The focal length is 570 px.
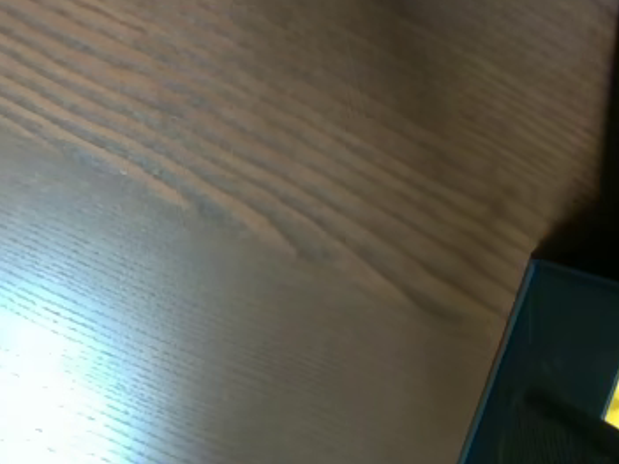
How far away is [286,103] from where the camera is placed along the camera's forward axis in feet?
0.998

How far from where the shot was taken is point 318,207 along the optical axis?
0.317 m

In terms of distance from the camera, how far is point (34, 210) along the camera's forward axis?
0.927ft

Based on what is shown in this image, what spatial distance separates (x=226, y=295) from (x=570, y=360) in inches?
6.90

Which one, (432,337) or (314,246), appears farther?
(432,337)

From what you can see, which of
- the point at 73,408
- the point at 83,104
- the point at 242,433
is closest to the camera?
the point at 83,104

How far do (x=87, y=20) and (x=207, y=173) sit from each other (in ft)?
0.325

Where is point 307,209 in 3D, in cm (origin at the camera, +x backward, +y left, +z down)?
(-31.6, 0.2, -1.3)

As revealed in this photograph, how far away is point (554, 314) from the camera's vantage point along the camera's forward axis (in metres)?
0.319

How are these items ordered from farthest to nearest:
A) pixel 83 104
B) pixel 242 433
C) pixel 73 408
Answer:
pixel 242 433, pixel 73 408, pixel 83 104

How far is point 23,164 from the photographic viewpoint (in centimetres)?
27.8

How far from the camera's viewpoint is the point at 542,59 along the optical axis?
1.095ft

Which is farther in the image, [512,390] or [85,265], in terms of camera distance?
[512,390]

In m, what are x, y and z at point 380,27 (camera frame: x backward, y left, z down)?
(-0.310, -0.037, -0.110)

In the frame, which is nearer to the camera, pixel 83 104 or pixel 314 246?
pixel 83 104

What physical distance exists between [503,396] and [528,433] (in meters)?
0.262

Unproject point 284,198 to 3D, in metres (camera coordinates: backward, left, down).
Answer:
(-0.312, 0.014, -0.018)

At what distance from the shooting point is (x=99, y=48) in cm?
27.8

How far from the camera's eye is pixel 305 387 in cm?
33.2

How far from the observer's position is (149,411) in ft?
1.026

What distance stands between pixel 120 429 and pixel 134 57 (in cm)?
20.2

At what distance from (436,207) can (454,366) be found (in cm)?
9.5

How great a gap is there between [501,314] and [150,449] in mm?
216
